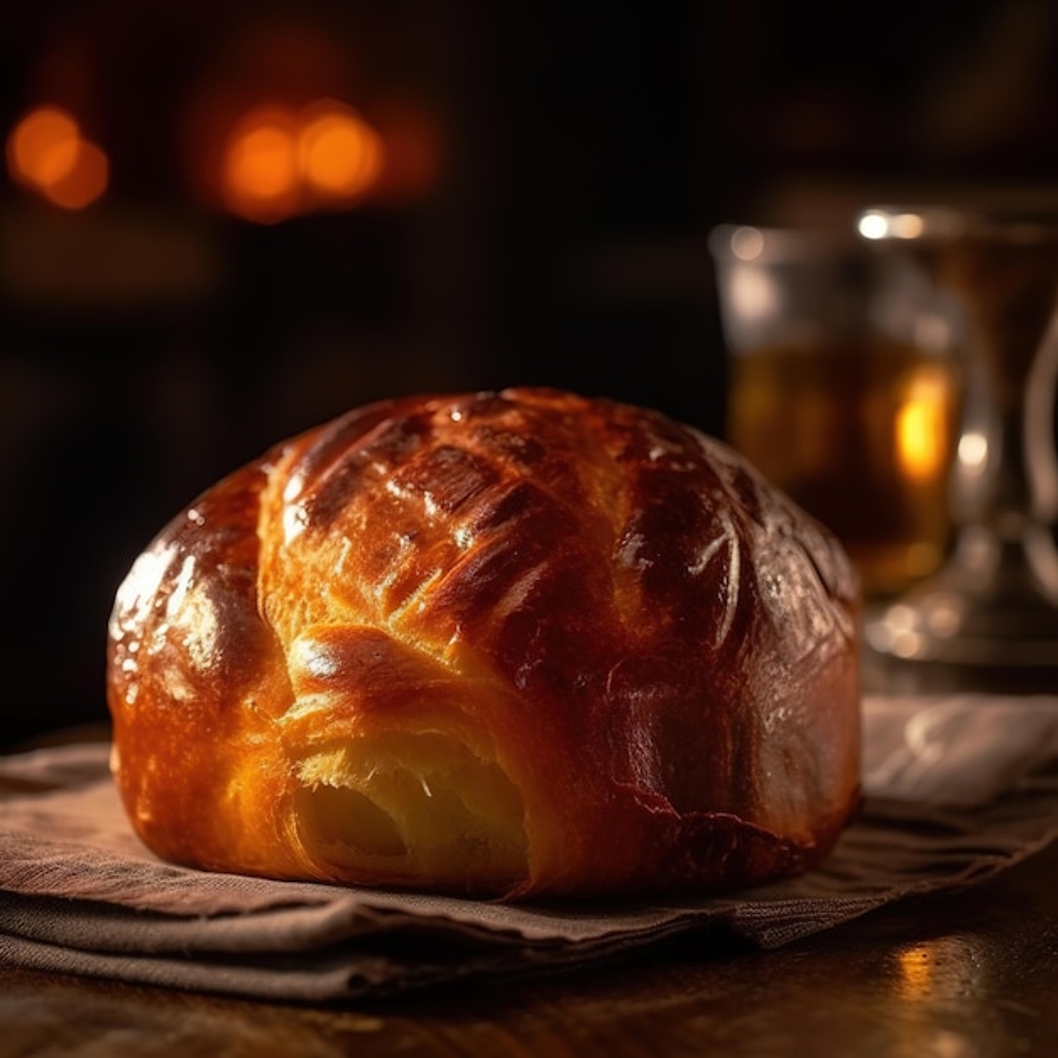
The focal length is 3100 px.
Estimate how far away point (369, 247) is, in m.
1.538
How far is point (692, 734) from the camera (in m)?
0.719
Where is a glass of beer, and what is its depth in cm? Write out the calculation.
Position in the image: (845, 391)
Edges: (778, 229), (920, 577)
Span in pixels = sqrt((920 - 778)**2 + (577 - 229)**2) = 376 px
Physical span ~ 12.5 cm
Depth = focal length * physical span / span in pixels = 3100 * 12.5 / 376 = 103.1 cm
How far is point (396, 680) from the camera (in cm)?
70.5
